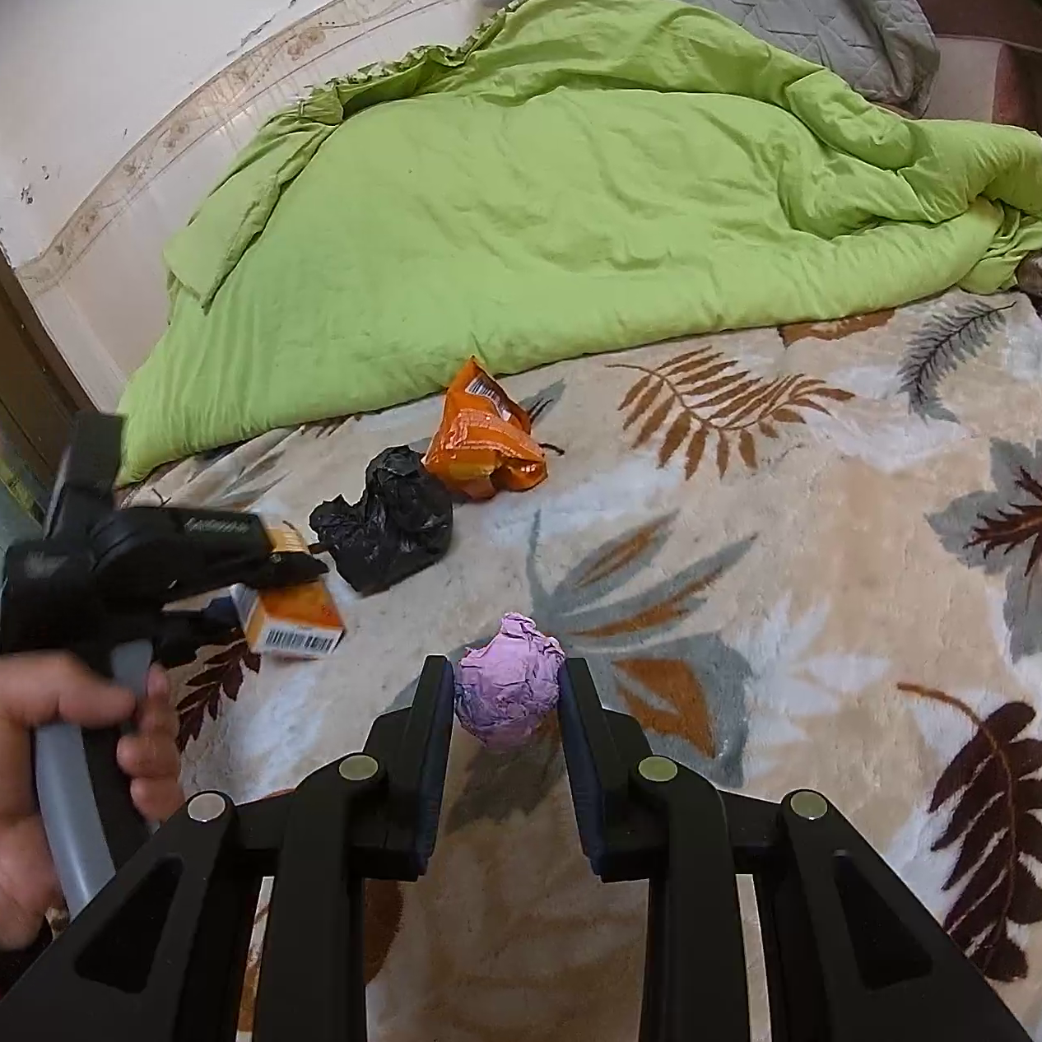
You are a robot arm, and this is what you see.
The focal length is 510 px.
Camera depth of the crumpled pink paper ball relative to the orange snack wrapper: closer.
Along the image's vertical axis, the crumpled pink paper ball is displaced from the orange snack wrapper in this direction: down.
